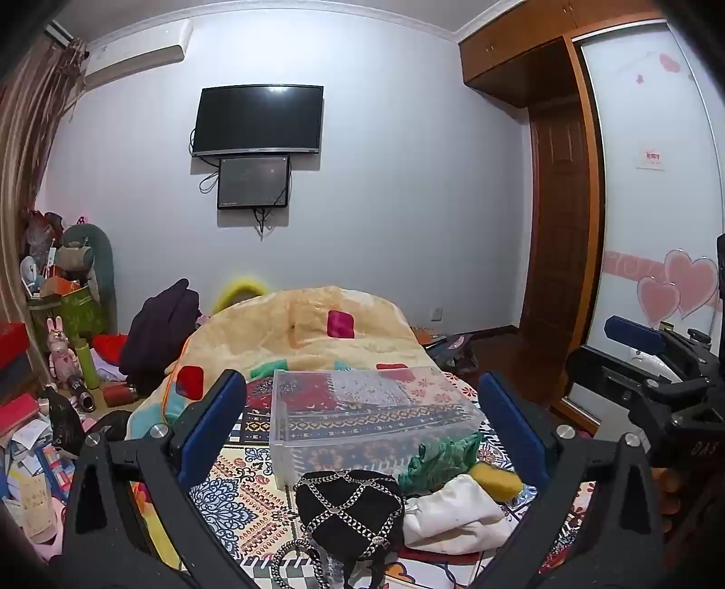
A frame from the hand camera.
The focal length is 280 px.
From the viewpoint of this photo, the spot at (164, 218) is 1.26 m away.
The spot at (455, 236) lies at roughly 1.86 m from the camera.
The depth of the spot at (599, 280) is 0.94 m.
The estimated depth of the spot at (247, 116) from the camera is 1.20 m.
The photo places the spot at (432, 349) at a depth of 1.53 m.
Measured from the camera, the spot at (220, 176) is 1.25 m away.
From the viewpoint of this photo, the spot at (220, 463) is 0.26 m away.
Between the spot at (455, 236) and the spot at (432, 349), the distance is 0.83 m.
